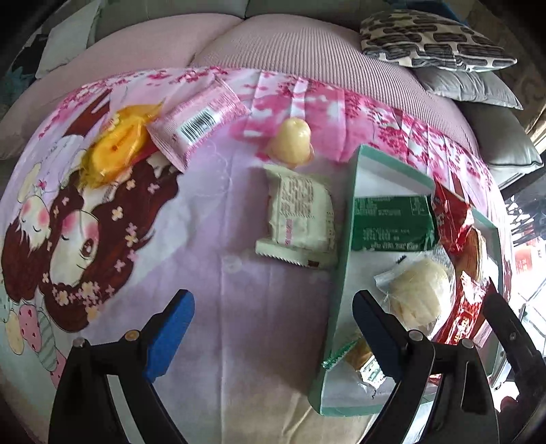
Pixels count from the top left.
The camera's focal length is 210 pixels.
Is the point at (263, 97) less than 0.1m from the camera?
no

Is the point at (240, 294) less than 0.076m from the camera?
no

Is the point at (325, 137) less than 0.5m from the camera?
yes

Is the point at (158, 231) less than 0.07m from the camera?
no

Is the point at (404, 234) less than 0.057m from the camera?
no

Is the point at (365, 233) less than 0.06m from the camera?
no

Would you say the point at (346, 167) sits under 0.4m away from the camera?
yes

I need the actual distance from the point at (404, 234) to the point at (158, 231), not the on-screen one. No need to be exact.
approximately 0.19m

